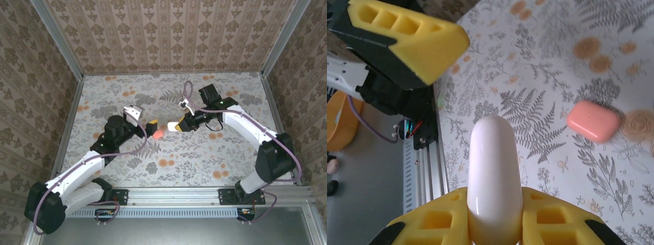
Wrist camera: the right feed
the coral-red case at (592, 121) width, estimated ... 58mm
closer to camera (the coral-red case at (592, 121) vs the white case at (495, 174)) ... The white case
